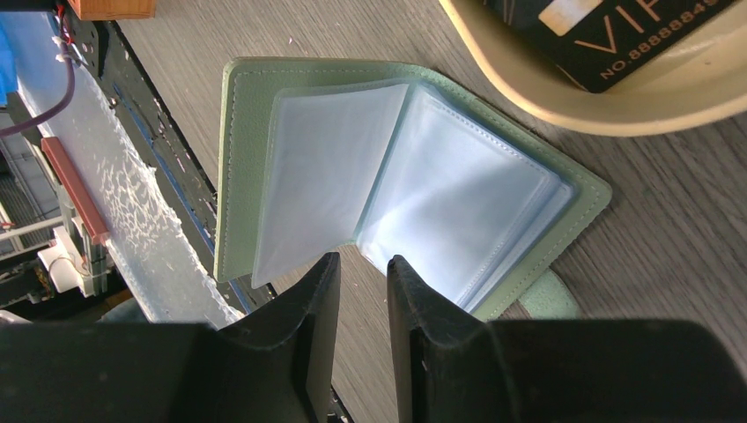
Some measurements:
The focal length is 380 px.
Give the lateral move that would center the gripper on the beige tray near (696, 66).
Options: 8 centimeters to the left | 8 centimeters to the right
8 centimeters to the right
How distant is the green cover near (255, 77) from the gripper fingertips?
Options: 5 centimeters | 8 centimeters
8 centimeters
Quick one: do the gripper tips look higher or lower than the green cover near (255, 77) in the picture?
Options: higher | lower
lower
